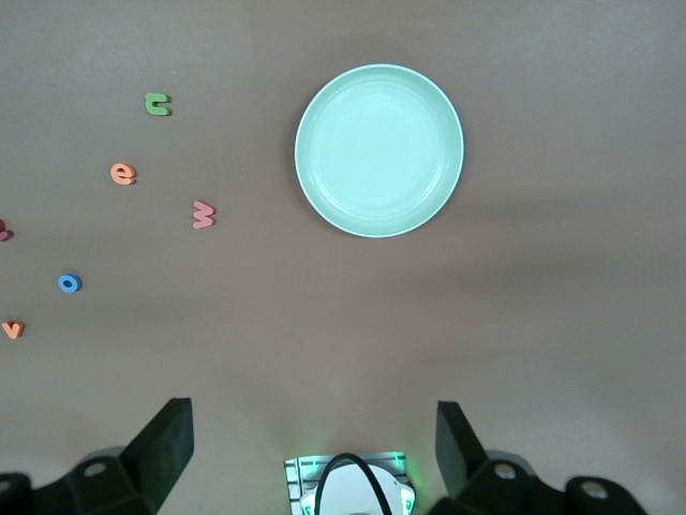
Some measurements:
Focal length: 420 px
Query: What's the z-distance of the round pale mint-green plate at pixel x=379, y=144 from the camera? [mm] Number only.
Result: 498
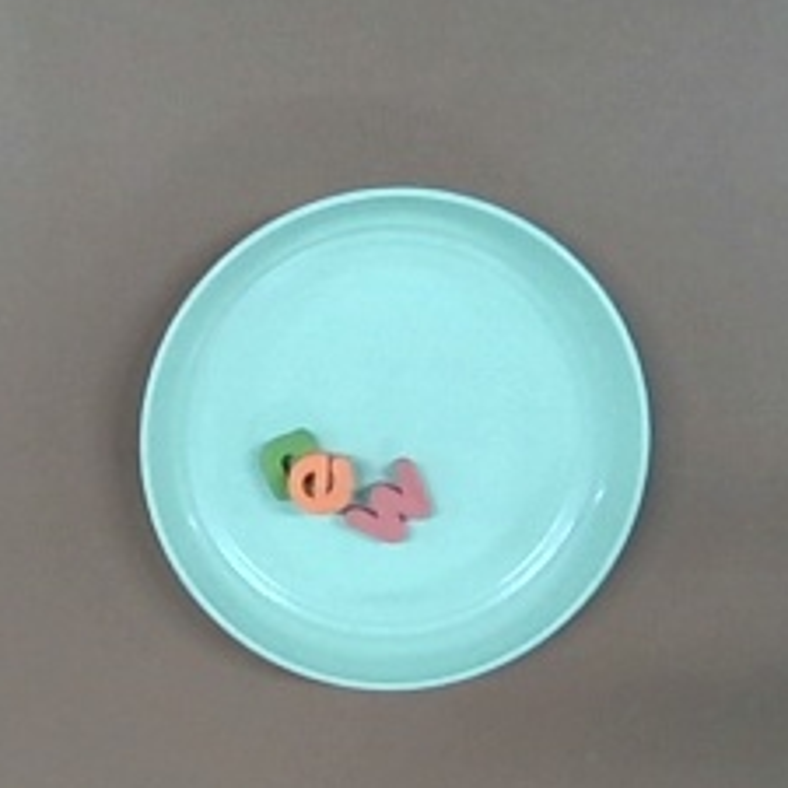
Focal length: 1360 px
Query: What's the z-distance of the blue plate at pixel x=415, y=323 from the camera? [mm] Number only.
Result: 535
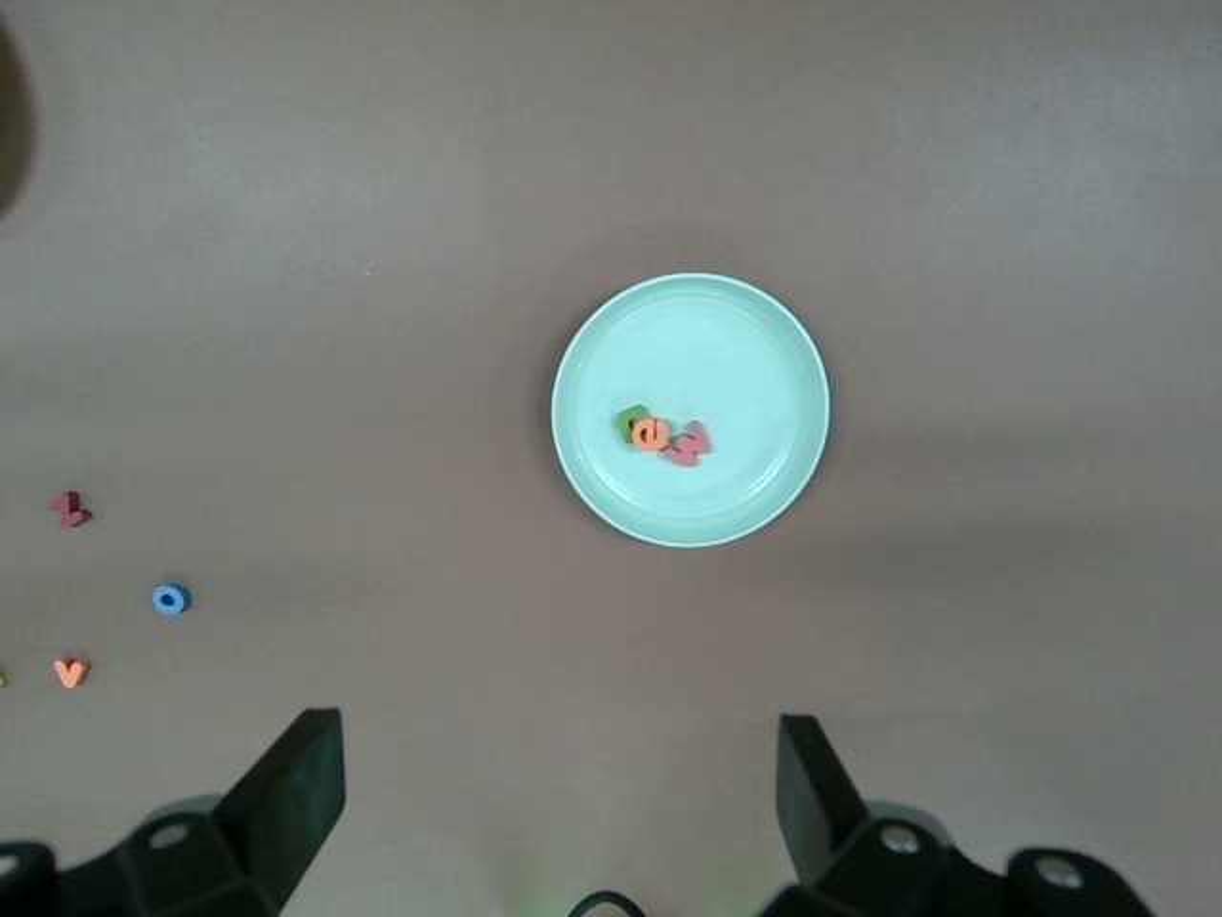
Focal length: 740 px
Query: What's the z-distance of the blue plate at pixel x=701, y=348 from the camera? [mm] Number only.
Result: 534
